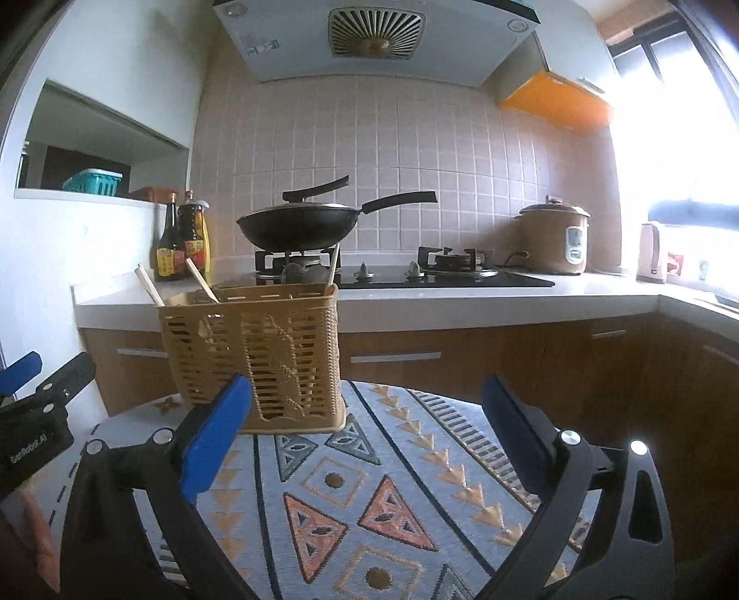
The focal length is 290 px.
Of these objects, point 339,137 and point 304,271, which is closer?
point 304,271

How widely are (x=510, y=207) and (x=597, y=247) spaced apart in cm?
53.8

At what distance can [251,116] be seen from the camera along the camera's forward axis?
2.774 feet

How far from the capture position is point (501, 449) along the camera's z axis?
22.8cm

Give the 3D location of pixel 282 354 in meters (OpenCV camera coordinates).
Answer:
(-0.078, 0.049, 0.246)

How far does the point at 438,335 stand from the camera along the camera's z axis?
1.436ft

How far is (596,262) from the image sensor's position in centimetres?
101.5

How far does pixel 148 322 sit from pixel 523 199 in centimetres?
125.7

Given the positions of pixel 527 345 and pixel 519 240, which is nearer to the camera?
pixel 527 345

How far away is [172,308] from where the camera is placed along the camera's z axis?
0.223 m

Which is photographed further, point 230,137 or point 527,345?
point 230,137

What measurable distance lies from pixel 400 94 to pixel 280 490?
117.8cm

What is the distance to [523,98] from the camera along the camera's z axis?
77.6 centimetres

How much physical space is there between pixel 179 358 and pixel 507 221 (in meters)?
1.117

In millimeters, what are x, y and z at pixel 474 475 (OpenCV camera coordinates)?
(92, 152, 201)

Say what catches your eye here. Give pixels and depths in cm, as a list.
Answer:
- black wok (301,226): 58.3 cm
- white counter (461,301): 41.8 cm
- patterned cloth (352,498): 18.7 cm
- yellow basket (259,356): 24.4 cm
- tan rice cooker (553,239): 78.4 cm

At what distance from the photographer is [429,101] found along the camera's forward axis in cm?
88.1

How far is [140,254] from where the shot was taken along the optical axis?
0.633 meters
